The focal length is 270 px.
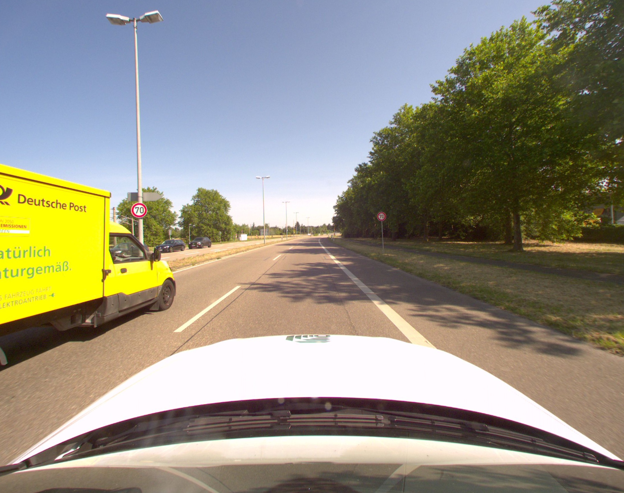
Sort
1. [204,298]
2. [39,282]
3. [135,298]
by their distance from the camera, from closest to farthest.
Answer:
[39,282] < [135,298] < [204,298]

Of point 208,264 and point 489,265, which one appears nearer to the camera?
point 489,265

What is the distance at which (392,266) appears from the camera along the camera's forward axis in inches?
498

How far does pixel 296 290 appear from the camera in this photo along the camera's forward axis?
760 cm

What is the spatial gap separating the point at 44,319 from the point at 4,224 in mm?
1203

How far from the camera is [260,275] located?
10455 millimetres

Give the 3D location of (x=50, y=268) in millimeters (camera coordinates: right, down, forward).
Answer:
(-2921, 238, 2969)

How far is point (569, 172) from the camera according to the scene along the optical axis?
16499 millimetres

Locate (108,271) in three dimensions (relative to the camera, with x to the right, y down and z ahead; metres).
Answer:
(-3.01, 0.36, 3.97)

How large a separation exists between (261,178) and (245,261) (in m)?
28.0

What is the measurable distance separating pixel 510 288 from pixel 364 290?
11.7ft

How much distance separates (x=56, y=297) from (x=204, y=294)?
4.08 metres

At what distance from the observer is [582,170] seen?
61.3 ft

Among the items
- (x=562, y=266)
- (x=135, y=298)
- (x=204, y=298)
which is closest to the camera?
(x=135, y=298)

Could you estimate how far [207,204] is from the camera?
7739cm

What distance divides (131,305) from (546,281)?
10198 mm

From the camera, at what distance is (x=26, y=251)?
2.71 m

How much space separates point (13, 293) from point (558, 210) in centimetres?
2771

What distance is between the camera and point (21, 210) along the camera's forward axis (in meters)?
2.66

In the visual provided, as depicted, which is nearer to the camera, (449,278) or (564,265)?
(449,278)

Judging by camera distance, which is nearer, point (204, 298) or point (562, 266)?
point (204, 298)

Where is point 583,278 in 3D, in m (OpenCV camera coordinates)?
(8.68, 0.98, 9.09)

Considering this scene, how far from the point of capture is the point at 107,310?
3.90 metres
